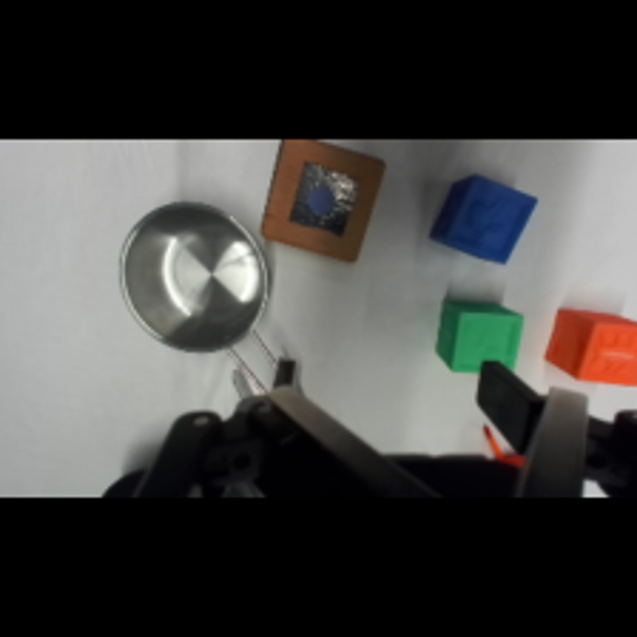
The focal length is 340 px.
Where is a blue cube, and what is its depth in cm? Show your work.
Position in the image: (484, 217)
Edge pixels: (467, 254), (497, 184)
Size in pixels = √((497 - 467)² + (254 - 184)²) = 76 px
Actual size ≈ 6.0 cm
Depth = focal length × actual size / size in pixels = 340 × 6.0 / 76 = 26.8 cm
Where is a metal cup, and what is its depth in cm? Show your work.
Position in the image: (194, 274)
Edge pixels: (179, 347), (237, 227)
Size in pixels = √((237 - 179)² + (347 - 227)²) = 133 px
Actual size ≈ 12.9 cm
Depth = focal length × actual size / size in pixels = 340 × 12.9 / 133 = 33.0 cm
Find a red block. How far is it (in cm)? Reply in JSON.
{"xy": [595, 345], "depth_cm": 30.5}
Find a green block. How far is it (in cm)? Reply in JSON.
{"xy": [479, 334], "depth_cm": 31.1}
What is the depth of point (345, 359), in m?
0.37
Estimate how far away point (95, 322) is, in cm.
37.7
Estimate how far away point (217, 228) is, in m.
0.34
